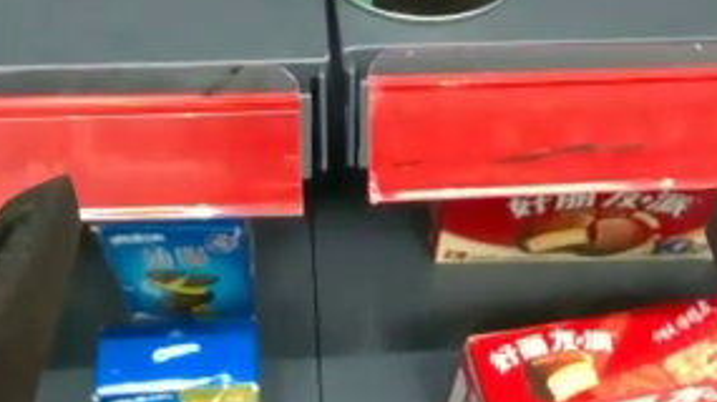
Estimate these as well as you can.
[request] Check whether the spot at pixel (x=426, y=16) lies at a greater depth than the spot at pixel (x=509, y=297).
[reply] No
[request] Check whether the spot at pixel (x=489, y=325) lies at a greater depth than the spot at pixel (x=494, y=11).
[reply] Yes
[request] Check whether the spot at pixel (x=230, y=327) lies at a greater depth than the spot at pixel (x=358, y=134).
[reply] Yes
[request] Estimate the real-world distance between the spot at pixel (x=426, y=16) and the spot at pixel (x=489, y=325). [metres]
[reply] Approximately 0.370 meters
[request] So how far is the spot at pixel (x=494, y=11) from the spot at pixel (x=509, y=297), in metres?
[reply] Approximately 0.371 meters
[request] Where along the depth axis is the spot at pixel (x=572, y=31), counting from the camera, in metres?
[reply] Approximately 0.244 meters
[request] Please give distance of the spot at pixel (x=572, y=31) from the spot at pixel (x=358, y=134). [metres]
[reply] Approximately 0.069 meters
